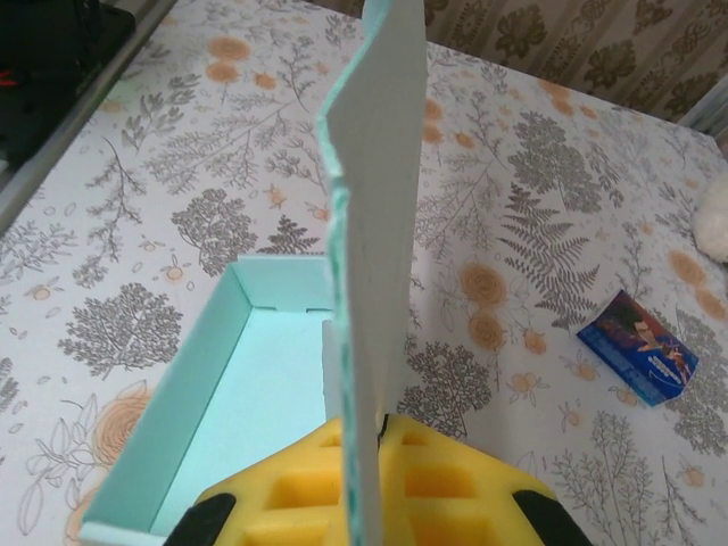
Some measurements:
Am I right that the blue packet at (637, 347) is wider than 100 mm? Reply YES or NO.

NO.

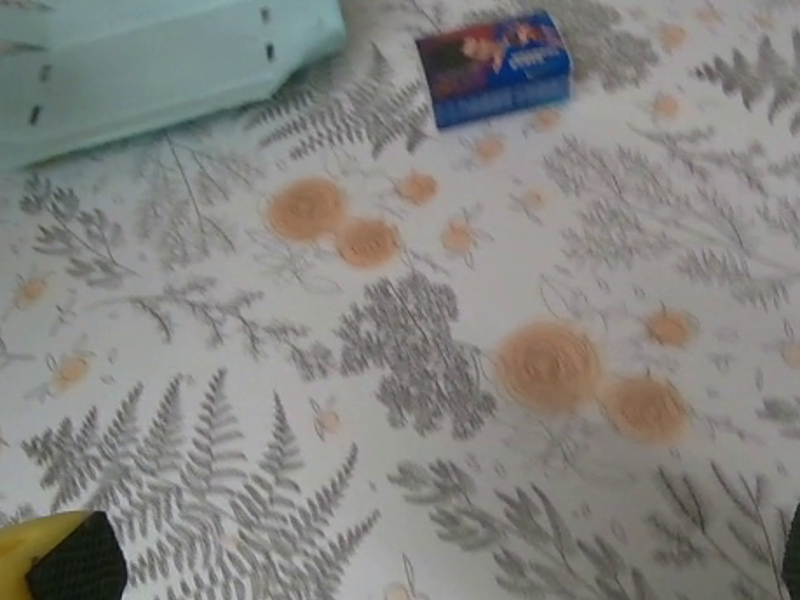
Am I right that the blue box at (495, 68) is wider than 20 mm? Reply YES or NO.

YES.

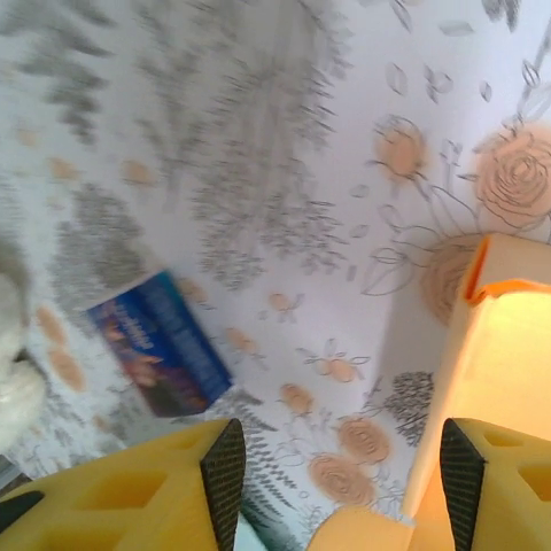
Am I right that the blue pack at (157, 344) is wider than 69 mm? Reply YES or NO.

NO.

